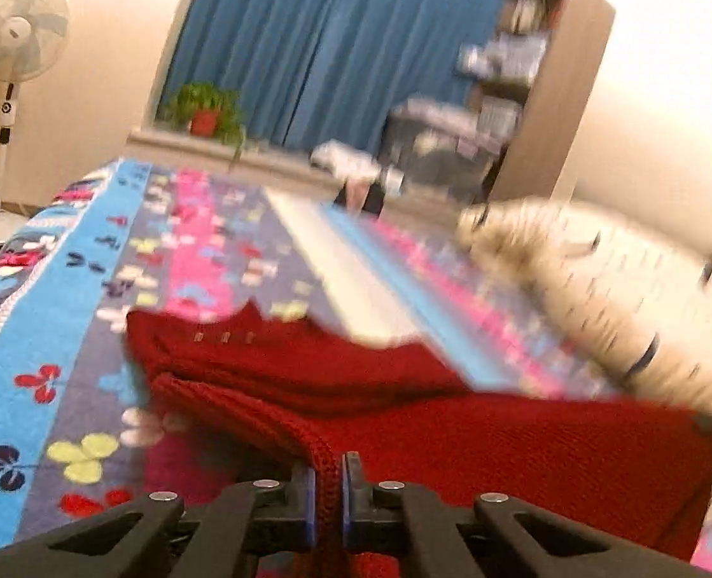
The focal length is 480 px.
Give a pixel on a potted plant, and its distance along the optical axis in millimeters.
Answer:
(205, 110), 2207 millimeters

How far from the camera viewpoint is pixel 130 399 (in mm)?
474

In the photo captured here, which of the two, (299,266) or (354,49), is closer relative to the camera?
(299,266)

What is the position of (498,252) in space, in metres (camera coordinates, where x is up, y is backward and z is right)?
(0.154, -1.855, 0.573)

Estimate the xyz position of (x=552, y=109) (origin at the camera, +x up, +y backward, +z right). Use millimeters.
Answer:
(1102, -2529, 1173)

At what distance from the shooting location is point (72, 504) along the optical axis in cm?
31.5

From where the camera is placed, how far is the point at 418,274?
1.434 meters

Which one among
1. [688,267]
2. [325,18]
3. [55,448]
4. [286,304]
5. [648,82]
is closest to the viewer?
[55,448]

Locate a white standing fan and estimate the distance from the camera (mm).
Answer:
(13, 68), 1403 mm

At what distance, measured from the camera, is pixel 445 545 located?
0.071m

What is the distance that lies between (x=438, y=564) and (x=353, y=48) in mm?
3069

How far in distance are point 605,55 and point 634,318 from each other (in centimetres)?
217.0

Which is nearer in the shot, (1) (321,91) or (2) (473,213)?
(2) (473,213)

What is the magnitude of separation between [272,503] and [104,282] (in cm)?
71.7

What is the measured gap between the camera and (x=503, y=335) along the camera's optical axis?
1.226 metres

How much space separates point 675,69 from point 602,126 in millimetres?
605

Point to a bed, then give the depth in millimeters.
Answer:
(26, 329), 498 millimeters

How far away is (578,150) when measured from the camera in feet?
8.452

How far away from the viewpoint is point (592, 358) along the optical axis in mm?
1275

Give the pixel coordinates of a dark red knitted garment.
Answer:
[408,405]

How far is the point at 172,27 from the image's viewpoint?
76.18 inches
